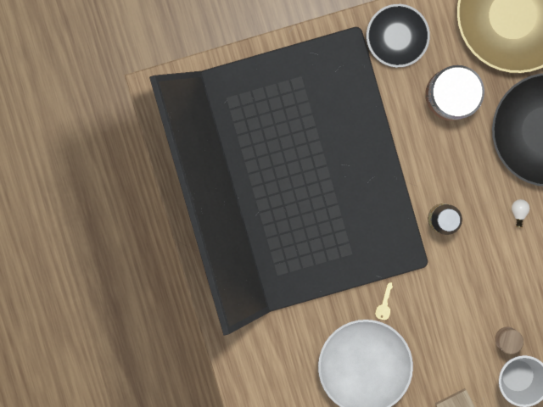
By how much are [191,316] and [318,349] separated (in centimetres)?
87.4

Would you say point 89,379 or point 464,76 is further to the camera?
point 89,379

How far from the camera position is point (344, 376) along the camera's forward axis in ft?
9.96

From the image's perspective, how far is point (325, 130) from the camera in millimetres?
3022

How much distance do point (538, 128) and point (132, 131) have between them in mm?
1061

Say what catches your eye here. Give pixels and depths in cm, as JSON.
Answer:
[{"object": "cup", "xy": [522, 381], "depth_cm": 303.6}, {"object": "bowl", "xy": [398, 35], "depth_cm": 302.8}]

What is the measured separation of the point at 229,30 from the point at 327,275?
3.156 ft

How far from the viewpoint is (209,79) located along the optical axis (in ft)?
9.91

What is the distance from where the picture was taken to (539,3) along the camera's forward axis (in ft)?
9.93

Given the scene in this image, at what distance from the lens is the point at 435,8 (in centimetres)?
303.1

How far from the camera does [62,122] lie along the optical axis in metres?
3.88

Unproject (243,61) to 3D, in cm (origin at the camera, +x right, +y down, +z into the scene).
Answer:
(-3.9, -20.2, 302.0)

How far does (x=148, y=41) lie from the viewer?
3.88 m

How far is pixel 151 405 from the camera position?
12.758 feet

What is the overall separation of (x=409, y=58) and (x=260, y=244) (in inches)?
13.32

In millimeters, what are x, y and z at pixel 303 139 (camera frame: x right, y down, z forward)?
(45, -91, 3021)

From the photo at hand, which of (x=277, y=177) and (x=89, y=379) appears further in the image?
(x=89, y=379)
